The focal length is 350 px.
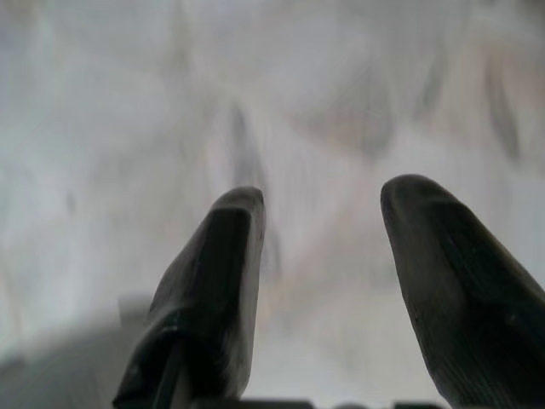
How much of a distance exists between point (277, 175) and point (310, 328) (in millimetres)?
318

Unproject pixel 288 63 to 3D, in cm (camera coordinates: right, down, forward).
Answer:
(4.4, -32.8, 83.0)

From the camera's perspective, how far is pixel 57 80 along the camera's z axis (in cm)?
81.4

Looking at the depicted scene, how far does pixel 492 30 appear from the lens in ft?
2.901

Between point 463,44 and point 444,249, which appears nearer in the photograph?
point 444,249

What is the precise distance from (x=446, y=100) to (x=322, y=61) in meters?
0.319

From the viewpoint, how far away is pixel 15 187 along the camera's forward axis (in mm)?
770

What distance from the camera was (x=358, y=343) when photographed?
2.004ft

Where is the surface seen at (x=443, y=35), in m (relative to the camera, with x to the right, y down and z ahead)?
(0.441, -0.415, 0.866)

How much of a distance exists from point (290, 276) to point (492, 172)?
564 mm

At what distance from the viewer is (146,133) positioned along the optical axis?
0.792m

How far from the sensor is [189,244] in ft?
0.226

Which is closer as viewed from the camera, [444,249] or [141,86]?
[444,249]

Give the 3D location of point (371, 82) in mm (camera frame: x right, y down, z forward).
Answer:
(246, -283, 829)

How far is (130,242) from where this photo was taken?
68.3 cm

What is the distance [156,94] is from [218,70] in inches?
6.20

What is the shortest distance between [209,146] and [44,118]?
0.401 meters

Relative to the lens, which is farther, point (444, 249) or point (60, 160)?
point (60, 160)

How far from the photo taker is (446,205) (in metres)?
0.074

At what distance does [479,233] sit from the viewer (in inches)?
2.59

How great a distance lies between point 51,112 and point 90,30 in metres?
0.224
